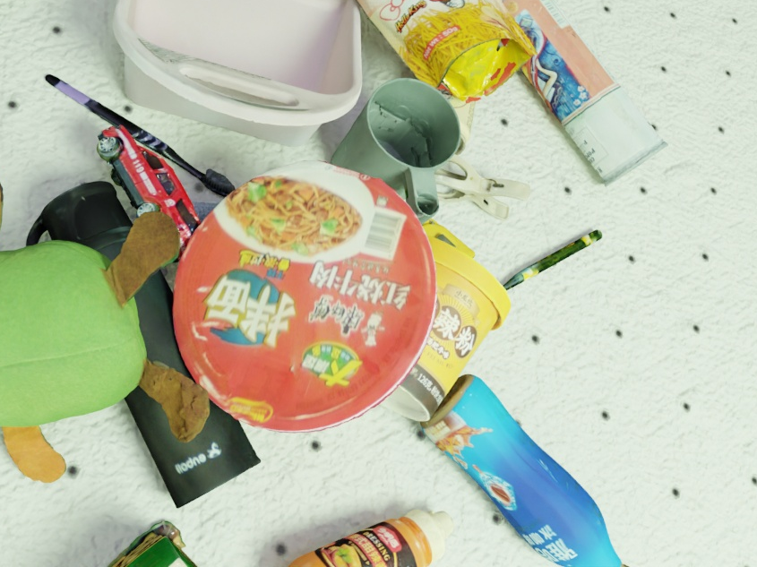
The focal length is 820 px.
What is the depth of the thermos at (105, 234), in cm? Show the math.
Edges: (60, 195), (220, 483)
True size parallel to the image plane: about 24.7 cm
Apparent size = sqrt((220 - 60)^2 + (483 - 195)^2) = 329 px
Distance from the camera = focal length * true size / apparent size = 820 * 24.7 / 329 = 61.6 cm
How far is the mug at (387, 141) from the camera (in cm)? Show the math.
Edges: (433, 87), (374, 177)
True size parallel to the image plane: about 9.3 cm
Apparent size = sqrt((433 - 374)^2 + (177 - 87)^2) = 108 px
Distance from the camera = focal length * true size / apparent size = 820 * 9.3 / 108 = 70.6 cm
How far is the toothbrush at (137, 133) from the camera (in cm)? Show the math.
Edges: (54, 75), (230, 192)
True size parallel to the image plane: about 17.9 cm
Apparent size = sqrt((230 - 54)^2 + (192 - 75)^2) = 211 px
Distance from the camera = focal length * true size / apparent size = 820 * 17.9 / 211 = 69.6 cm
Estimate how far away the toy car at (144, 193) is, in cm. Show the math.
Edges: (106, 128), (186, 245)
True size parallel to the image plane: about 11.0 cm
Apparent size = sqrt((186 - 106)^2 + (245 - 128)^2) = 142 px
Distance from the camera = focal length * true size / apparent size = 820 * 11.0 / 142 = 63.5 cm
